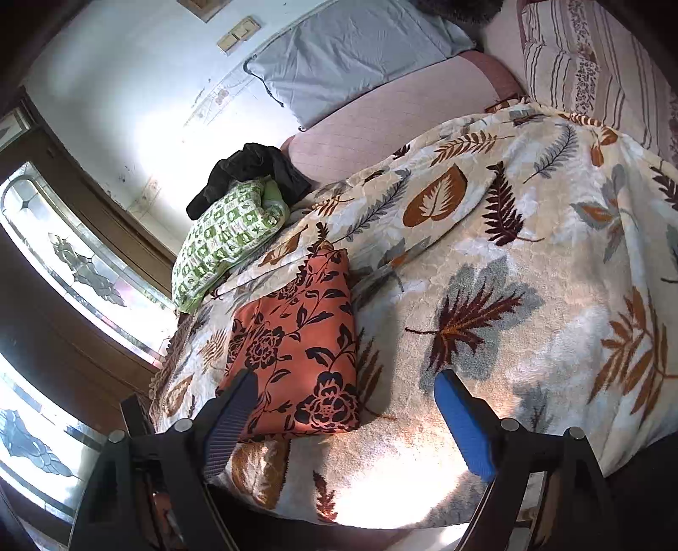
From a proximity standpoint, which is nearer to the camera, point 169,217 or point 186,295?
point 186,295

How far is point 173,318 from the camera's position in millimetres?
1137

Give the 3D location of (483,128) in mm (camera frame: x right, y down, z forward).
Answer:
(326, -397, 446)

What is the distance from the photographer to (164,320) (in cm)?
108.6

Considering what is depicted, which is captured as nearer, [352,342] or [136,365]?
[352,342]

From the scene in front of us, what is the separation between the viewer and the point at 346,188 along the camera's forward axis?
2.172 ft

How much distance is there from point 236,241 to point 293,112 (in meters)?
0.448

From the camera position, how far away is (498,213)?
31.3 cm

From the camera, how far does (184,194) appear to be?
102.7cm

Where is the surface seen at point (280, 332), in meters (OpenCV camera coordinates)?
(-0.089, 0.048, 0.355)

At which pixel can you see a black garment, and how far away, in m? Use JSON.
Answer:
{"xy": [250, 169], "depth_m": 0.708}

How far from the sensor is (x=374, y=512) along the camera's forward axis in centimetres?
18.4

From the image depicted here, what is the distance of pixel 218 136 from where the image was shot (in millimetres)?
821

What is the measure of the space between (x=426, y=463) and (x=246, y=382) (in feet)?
0.581

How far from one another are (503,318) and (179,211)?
1416 mm

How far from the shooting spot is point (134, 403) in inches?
8.78

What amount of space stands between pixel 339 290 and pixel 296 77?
720mm

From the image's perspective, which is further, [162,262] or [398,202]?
[162,262]
